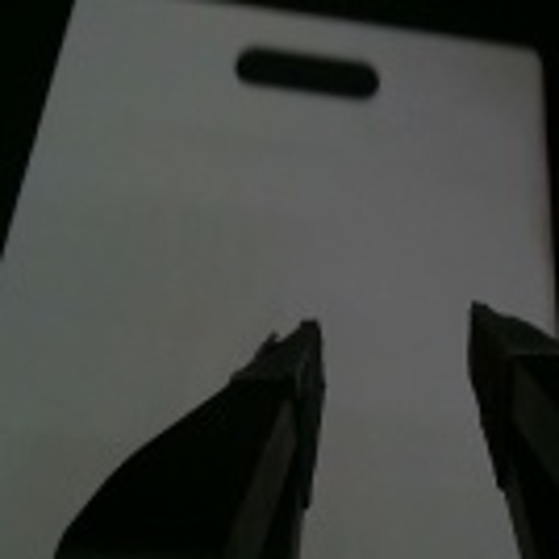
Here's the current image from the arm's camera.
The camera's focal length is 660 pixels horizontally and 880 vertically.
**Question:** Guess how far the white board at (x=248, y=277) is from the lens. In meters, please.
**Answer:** 0.292 m

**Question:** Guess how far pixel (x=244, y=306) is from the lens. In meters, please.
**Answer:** 0.287 m

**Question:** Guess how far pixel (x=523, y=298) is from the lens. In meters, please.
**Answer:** 0.282 m

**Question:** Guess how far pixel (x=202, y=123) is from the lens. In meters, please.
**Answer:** 0.325 m

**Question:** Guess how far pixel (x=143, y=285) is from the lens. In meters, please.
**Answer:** 0.294 m

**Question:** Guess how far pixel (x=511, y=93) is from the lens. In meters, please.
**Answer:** 0.320 m

